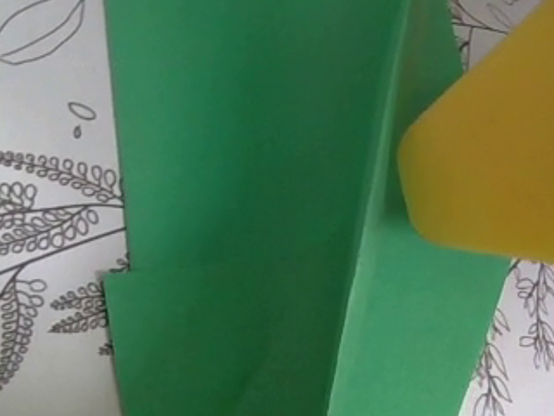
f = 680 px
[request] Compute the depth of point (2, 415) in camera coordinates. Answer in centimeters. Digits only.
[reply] 9.3
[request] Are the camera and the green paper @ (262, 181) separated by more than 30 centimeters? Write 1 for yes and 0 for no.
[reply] 0
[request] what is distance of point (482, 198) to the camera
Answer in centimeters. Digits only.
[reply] 7.9
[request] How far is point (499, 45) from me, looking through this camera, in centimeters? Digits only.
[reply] 7.5
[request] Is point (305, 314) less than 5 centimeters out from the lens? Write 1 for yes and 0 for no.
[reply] 0
